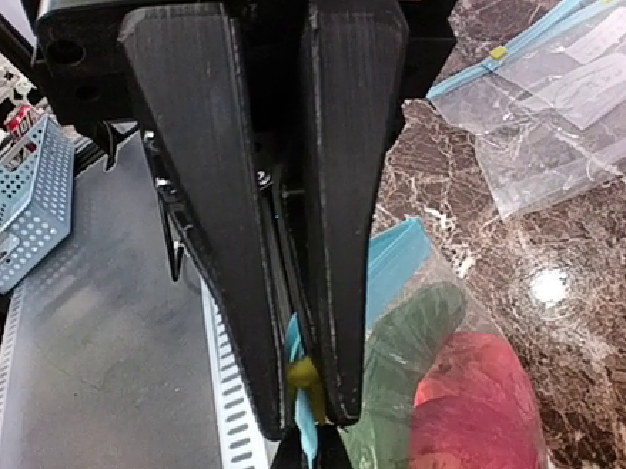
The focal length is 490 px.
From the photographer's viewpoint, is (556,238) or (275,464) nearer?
(275,464)

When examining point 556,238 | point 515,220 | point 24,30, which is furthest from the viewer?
point 24,30

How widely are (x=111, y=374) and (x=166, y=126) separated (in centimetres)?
42.5

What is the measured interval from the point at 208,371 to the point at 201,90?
0.335 meters

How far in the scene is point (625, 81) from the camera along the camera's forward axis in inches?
12.54

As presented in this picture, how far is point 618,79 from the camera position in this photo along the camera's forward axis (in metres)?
0.324

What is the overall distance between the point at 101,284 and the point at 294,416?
498 millimetres

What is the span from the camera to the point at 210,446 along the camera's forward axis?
0.336m

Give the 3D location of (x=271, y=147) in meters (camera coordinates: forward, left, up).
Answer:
(0.110, 0.009, 0.020)

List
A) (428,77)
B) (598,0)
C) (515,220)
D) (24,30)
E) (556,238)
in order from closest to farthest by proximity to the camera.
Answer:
(428,77)
(556,238)
(515,220)
(598,0)
(24,30)

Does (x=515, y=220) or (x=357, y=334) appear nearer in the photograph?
(x=357, y=334)

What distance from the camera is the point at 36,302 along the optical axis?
0.584 m

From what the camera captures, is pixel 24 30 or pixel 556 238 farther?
pixel 24 30

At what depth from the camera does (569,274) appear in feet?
0.907

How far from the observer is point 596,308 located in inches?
10.07

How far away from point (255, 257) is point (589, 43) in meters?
0.409

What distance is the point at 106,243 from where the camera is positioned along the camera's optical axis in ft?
1.861

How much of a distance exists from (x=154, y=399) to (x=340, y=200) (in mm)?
368

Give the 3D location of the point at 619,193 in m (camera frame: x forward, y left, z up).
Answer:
(0.284, -0.206, 0.024)

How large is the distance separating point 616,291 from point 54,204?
0.662 meters

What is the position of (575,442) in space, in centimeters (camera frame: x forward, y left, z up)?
(22.3, -14.1, -11.5)

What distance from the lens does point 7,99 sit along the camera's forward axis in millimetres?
996

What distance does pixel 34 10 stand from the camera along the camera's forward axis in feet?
0.271
